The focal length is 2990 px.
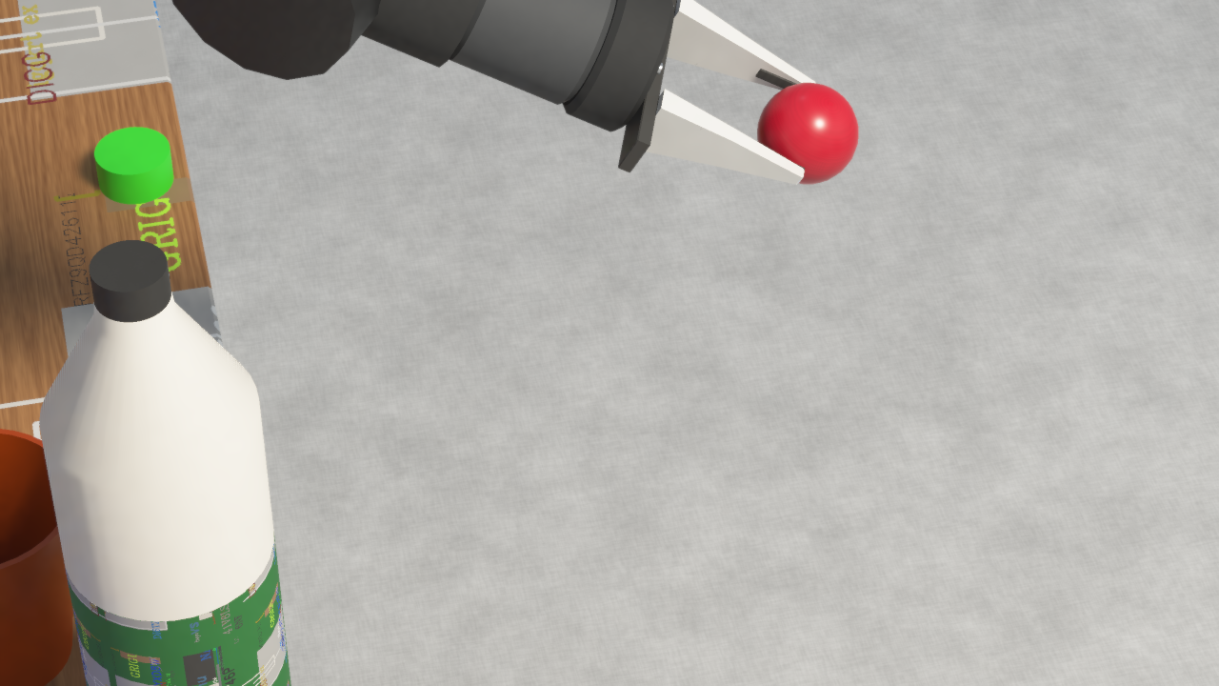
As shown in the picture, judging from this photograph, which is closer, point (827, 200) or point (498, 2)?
point (498, 2)

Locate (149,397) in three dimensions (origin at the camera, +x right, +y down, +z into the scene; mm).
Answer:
(-179, 21, 1163)

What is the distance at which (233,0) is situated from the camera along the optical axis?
3.887 ft

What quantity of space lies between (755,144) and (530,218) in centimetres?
150.1

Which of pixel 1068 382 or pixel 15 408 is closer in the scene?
pixel 15 408

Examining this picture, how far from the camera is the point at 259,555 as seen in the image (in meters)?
1.237

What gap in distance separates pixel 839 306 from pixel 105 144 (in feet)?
3.612

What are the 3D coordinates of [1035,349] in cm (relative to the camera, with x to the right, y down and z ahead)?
(37.1, 0.5, 260.4)

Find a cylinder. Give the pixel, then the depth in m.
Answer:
(133,165), 1.644 m

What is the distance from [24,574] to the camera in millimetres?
1330

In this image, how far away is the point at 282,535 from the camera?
2.442 m

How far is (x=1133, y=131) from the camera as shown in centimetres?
282.2

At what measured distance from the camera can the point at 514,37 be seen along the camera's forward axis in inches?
47.36

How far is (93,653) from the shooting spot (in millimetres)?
1260

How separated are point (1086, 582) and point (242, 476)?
52.21 inches

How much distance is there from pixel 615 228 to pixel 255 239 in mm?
326

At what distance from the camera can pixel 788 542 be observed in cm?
243.7
